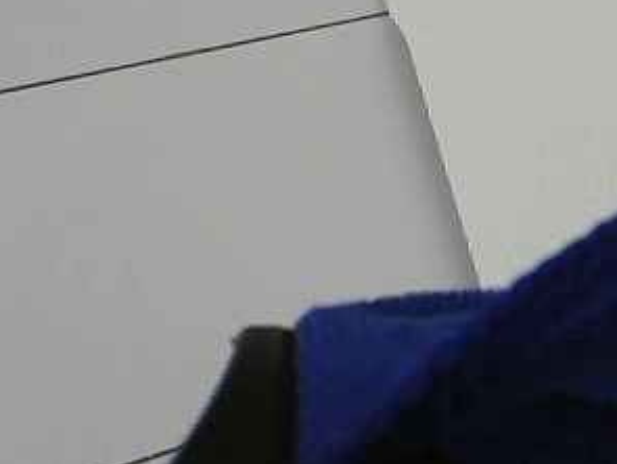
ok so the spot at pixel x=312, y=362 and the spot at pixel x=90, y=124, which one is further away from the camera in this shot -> the spot at pixel x=90, y=124
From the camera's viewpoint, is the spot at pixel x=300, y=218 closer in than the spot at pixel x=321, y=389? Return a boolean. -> false
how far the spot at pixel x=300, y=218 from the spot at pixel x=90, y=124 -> 24.4 cm
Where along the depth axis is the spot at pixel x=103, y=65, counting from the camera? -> 106.3 cm
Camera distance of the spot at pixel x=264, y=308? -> 109.6 cm
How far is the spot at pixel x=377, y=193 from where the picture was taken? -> 115.0 cm
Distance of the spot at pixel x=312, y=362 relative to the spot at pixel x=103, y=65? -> 99.7 cm
